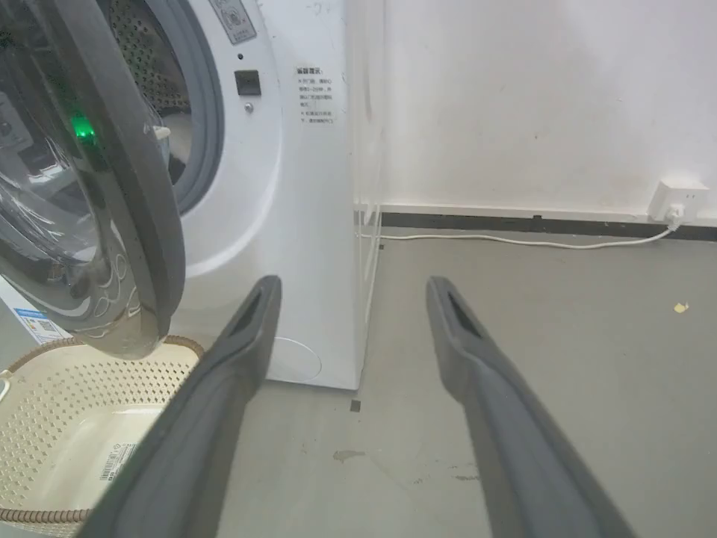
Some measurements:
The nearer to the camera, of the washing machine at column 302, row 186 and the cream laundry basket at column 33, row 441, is the washing machine.
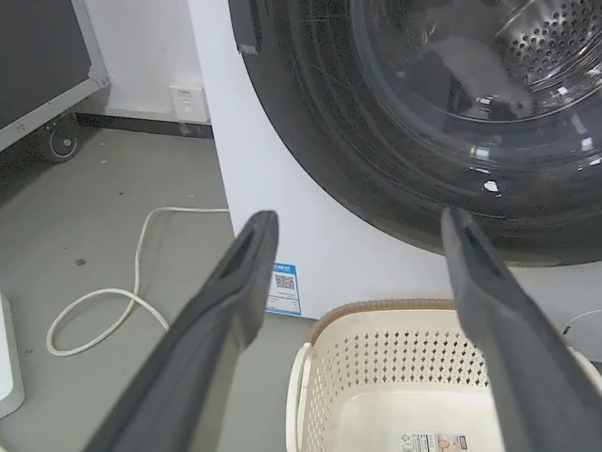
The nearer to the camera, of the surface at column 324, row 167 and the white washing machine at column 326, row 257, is the surface at column 324, row 167.
